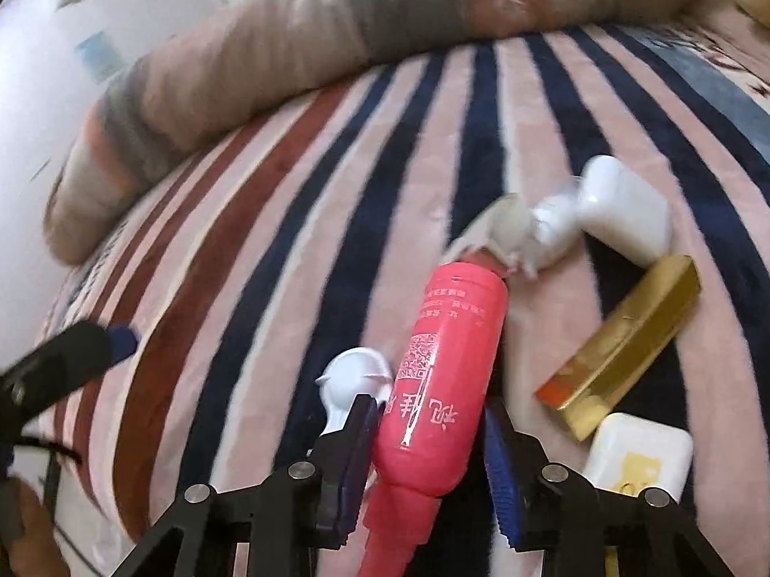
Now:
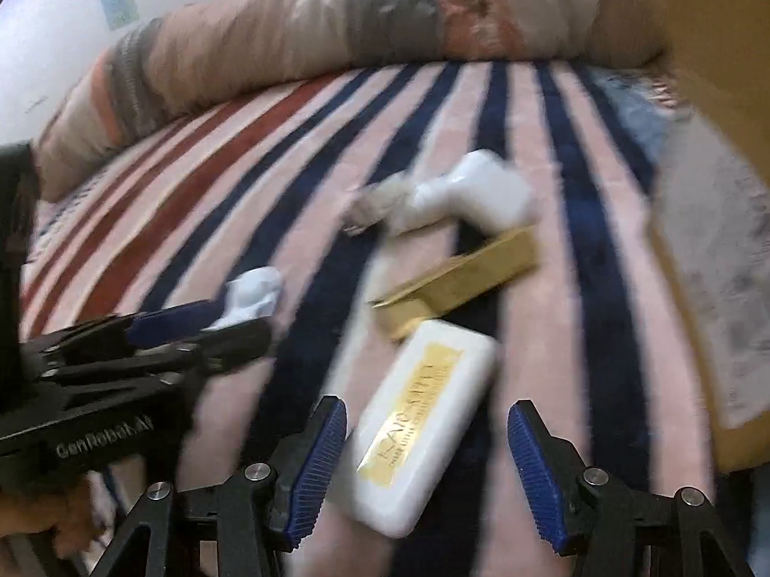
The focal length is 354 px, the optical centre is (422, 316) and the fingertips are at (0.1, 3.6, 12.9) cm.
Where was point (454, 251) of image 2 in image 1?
[602, 298]
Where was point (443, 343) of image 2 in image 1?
[639, 454]
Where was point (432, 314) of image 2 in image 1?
[611, 402]
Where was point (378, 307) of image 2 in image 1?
[555, 407]
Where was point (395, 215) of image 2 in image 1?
[525, 258]
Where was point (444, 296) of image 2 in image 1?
[621, 374]
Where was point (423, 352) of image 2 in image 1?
[620, 469]
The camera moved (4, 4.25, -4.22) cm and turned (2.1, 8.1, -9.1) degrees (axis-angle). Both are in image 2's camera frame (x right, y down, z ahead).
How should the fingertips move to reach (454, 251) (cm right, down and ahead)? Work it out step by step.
Same point in image 1: (602, 298)
Lens distortion: too large to triangulate
Estimated depth ≈ 18.9 cm
Right of the camera = (x - centre x) × depth / focal length = (454 - 422) × 18.9 / 354 = 1.7 cm
Down from the camera = (y - centre y) × depth / focal length = (251 - 316) × 18.9 / 354 = -3.5 cm
From the fingertips = (right, down, depth) - fingertips = (1.7, -3.5, 18.9) - (0.1, 3.6, 12.9) = (1.6, -7.1, 6.0) cm
Between the fingers? no
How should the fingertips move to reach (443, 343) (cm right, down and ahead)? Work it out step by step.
Same point in image 1: (639, 454)
Lens distortion: too large to triangulate
Estimated depth ≈ 13.5 cm
Right of the camera = (x - centre x) × depth / focal length = (443 - 422) × 13.5 / 354 = 0.8 cm
Down from the camera = (y - centre y) × depth / focal length = (343 - 316) × 13.5 / 354 = 1.0 cm
From the fingertips = (right, down, depth) - fingertips = (0.8, 1.0, 13.5) - (0.1, 3.6, 12.9) = (0.7, -2.6, 0.6) cm
Between the fingers? no
